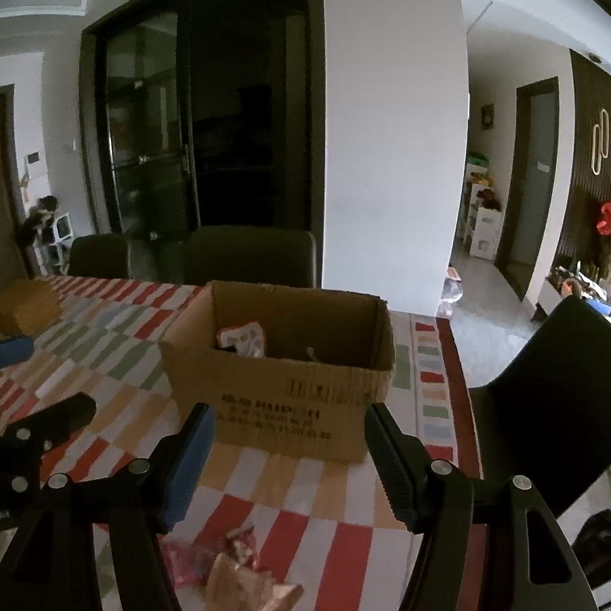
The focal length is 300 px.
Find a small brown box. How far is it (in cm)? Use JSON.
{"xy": [284, 403], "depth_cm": 28.5}
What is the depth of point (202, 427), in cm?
10.3
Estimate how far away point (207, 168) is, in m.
1.44
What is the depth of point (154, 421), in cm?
38.1
